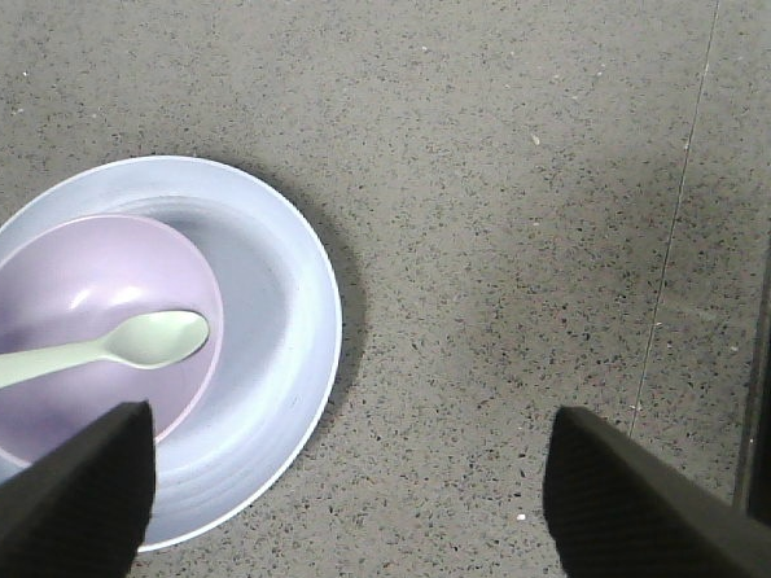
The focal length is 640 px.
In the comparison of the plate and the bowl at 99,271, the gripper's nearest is the plate.
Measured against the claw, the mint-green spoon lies left.
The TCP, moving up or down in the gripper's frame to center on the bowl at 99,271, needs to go 5.7 cm down.
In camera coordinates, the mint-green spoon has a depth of 36.4 cm.
